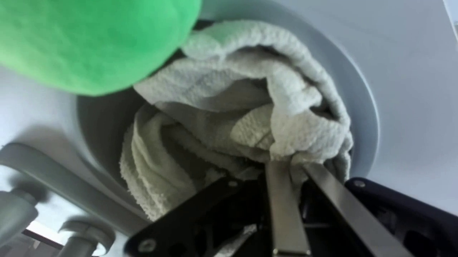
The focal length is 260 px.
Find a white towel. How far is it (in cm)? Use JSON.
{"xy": [244, 96], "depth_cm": 11.2}
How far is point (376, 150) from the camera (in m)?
0.122
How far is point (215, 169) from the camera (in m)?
0.137
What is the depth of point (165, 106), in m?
0.121
